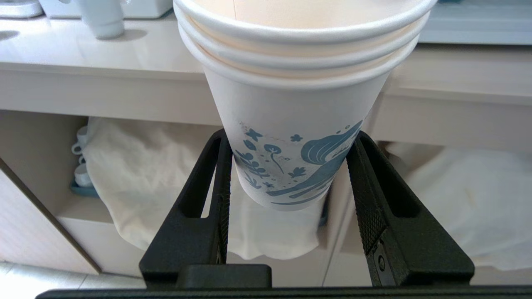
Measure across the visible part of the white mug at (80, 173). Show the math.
Actual size ≈ 6.8 cm
Endpoints: (78, 166), (85, 186)
Size in pixels = √((85 − 78)² + (186 − 166)²) = 21 px
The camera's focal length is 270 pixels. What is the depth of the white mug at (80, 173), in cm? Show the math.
Distance from the camera = focal length × actual size / size in pixels = 270 × 6.8 / 21 = 87.4 cm
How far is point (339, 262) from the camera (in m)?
0.752
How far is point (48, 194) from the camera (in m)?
0.777
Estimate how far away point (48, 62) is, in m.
0.456
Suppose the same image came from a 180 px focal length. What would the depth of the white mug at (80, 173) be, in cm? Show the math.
Distance from the camera = focal length × actual size / size in pixels = 180 × 6.8 / 21 = 58.3 cm
